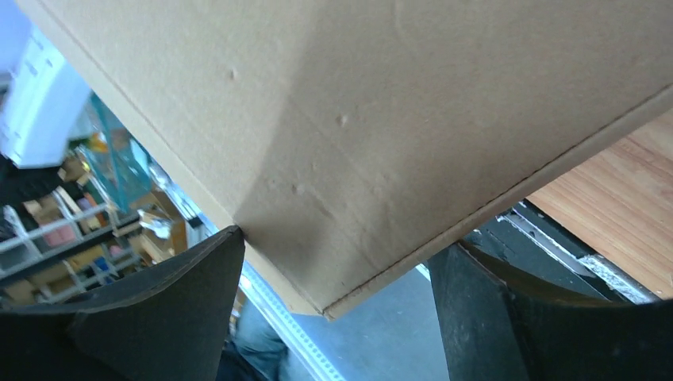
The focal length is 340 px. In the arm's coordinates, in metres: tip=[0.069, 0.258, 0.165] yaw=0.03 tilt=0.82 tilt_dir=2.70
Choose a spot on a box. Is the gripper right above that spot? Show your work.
Box: at (354, 123)
Spot straight below the gripper: (319, 229)
Error right in the picture ~ 0.021 m
Error up in the picture ~ 0.054 m
Picture right, in the arm's axes = (cos(yaw), sin(yaw)) = (cos(0.03), sin(0.03)) = (1.000, 0.030)
Picture up, in the arm's axes = (-sin(yaw), cos(yaw)) = (-0.030, 1.000)
Move = error right * picture right + error up * picture up = 0.021 * (1.000, 0.030) + 0.054 * (-0.030, 1.000) = (0.019, 0.055) m
Target = tip + move = (0.069, 0.258) + (0.019, 0.055) = (0.088, 0.313) m
Length of the move = sqrt(0.019**2 + 0.055**2) = 0.058 m
Lined up (within 0.02 m)? 0.058 >= 0.02, so no
